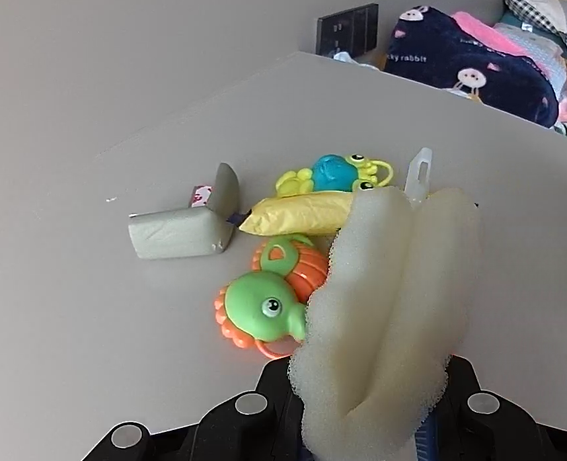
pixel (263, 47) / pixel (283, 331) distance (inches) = 15
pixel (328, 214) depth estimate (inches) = 9
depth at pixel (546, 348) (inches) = 7
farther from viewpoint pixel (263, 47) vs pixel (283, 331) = pixel (263, 47)
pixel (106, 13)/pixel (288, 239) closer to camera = pixel (288, 239)
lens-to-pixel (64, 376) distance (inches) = 8
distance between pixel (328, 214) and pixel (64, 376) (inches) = 7
